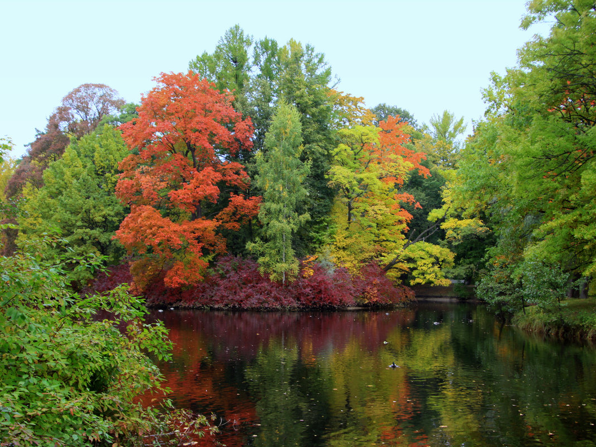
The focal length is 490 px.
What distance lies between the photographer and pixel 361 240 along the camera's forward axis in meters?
32.6

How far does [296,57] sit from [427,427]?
29438 millimetres

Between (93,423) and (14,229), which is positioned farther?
(14,229)

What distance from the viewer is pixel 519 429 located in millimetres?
7654

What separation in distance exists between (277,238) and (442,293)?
20710 millimetres

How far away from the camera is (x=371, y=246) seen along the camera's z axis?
3318 centimetres

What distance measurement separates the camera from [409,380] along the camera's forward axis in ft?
36.3

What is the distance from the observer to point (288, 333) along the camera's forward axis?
19157 mm

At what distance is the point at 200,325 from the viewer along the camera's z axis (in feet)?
69.5

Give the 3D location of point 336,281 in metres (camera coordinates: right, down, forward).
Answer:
(2.35, 3.56, 29.87)

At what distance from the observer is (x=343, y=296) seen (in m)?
29.5

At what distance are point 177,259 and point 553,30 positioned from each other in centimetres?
2188

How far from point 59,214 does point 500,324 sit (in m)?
26.4

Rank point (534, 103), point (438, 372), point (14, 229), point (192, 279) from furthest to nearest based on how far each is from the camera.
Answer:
point (14, 229) > point (192, 279) > point (534, 103) > point (438, 372)

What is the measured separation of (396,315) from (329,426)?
67.3ft

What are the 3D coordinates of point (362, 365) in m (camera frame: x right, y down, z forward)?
(1.68, 3.69, 12.71)

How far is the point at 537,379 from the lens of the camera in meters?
11.1

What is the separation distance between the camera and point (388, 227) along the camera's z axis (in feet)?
113

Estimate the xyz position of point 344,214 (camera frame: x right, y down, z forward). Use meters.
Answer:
(3.19, -0.64, 33.68)

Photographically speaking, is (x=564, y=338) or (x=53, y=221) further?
(x=53, y=221)

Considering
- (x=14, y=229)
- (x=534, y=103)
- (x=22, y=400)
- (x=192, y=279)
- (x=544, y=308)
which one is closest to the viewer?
(x=22, y=400)

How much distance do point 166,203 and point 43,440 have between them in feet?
83.4

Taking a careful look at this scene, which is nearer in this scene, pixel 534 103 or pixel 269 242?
pixel 534 103
